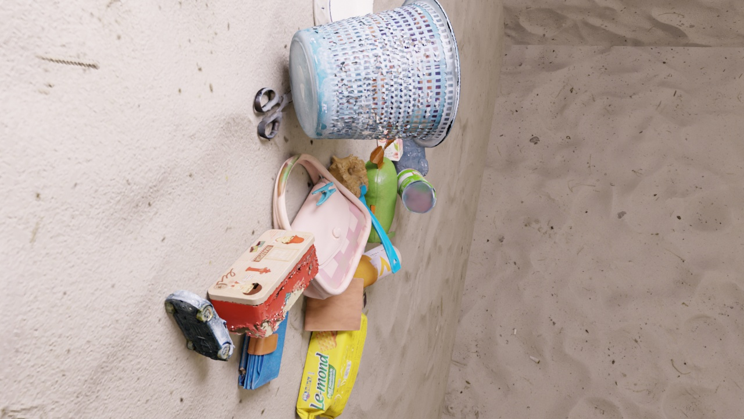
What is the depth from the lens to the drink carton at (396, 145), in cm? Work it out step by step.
Edges: (378, 139), (399, 160)
True size across the line of sight ≈ 6.9 cm
Size in pixels = sqrt((399 - 378)^2 + (160 - 139)^2) = 30 px
Focal length ≈ 530 px
Distance = focal length * true size / size in pixels = 530 * 6.9 / 30 = 121.9 cm
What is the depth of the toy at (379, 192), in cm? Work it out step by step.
Edges: (380, 144), (380, 242)
True size across the line of sight ≈ 21.2 cm
Size in pixels = 242 - 144 = 98 px
Distance = focal length * true size / size in pixels = 530 * 21.2 / 98 = 114.7 cm
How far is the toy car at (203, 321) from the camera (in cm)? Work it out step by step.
Edges: (182, 290), (224, 361)
True size across the line of sight ≈ 9.9 cm
Size in pixels = sqrt((224 - 182)^2 + (361 - 290)^2) = 82 px
Distance = focal length * true size / size in pixels = 530 * 9.9 / 82 = 64.0 cm
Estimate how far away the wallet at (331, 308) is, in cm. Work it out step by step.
Edges: (305, 303), (363, 303)
True size across the line of sight ≈ 10.7 cm
Size in pixels = 363 - 305 = 58 px
Distance = focal length * true size / size in pixels = 530 * 10.7 / 58 = 97.8 cm
